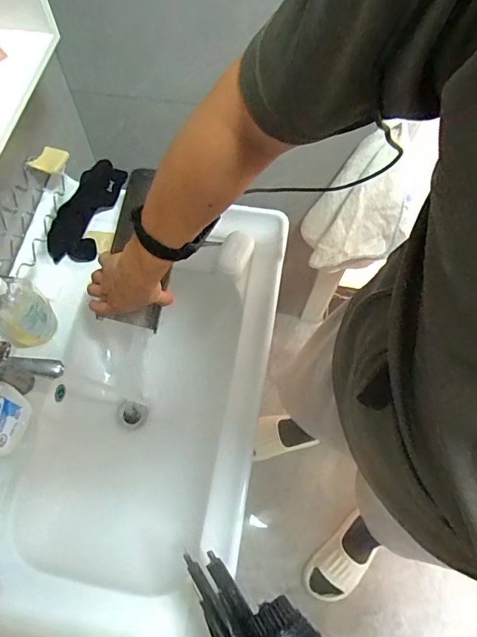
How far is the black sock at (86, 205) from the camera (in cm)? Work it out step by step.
Opposite edges: (100, 159), (59, 262)
Real size ≈ 21.4 cm
Size in the image = √((100 - 59)² + (262 - 159)²) = 111 px
Focal length ≈ 440 px
Depth = focal length × real size / size in the image = 440 × 21.4 / 111 = 84.8 cm
